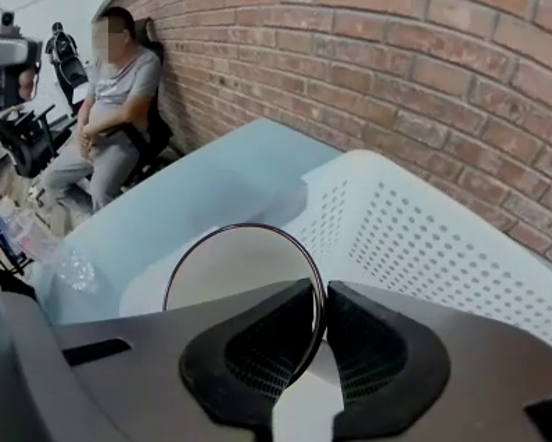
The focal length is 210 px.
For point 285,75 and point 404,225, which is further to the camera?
point 285,75

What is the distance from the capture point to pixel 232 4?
0.445 metres

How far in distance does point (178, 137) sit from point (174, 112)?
0.908ft

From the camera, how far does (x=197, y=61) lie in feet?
2.502

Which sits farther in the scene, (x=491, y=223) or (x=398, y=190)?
(x=491, y=223)

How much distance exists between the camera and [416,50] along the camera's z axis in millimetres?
245

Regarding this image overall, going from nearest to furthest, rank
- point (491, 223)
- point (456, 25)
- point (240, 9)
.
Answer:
point (456, 25)
point (491, 223)
point (240, 9)

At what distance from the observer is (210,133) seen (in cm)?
109.8

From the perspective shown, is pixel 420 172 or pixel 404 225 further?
pixel 420 172

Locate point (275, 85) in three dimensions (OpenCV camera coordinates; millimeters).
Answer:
(-15, -405, 551)

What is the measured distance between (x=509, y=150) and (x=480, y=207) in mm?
156

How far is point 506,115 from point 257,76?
67.6 centimetres

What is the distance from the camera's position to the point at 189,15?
0.605 m

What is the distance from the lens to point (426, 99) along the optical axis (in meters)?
0.294

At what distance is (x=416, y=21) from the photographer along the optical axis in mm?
208

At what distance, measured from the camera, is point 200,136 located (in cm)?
122.5

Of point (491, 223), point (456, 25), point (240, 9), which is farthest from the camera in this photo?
point (240, 9)

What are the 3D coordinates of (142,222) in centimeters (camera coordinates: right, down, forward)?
(-30.1, 1.2, 45.3)

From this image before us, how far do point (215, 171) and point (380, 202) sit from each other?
1.400ft

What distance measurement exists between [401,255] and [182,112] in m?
1.456

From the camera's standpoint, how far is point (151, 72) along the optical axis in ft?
2.776

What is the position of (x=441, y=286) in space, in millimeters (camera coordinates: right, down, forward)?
(194, 89, 207)

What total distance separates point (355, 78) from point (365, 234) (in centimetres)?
35.2
